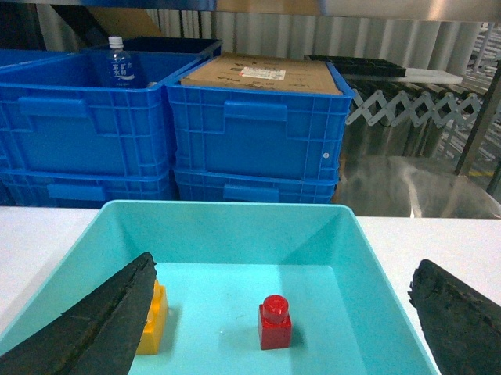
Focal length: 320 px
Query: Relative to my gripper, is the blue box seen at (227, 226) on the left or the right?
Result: Left.
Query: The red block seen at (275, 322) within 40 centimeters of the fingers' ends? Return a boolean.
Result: True
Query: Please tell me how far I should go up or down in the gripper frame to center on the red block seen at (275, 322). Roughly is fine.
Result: Down by 8 inches.
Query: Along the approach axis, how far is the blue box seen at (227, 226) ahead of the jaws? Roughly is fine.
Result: 10 inches.
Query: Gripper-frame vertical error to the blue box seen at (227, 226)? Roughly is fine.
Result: Down by 7 inches.
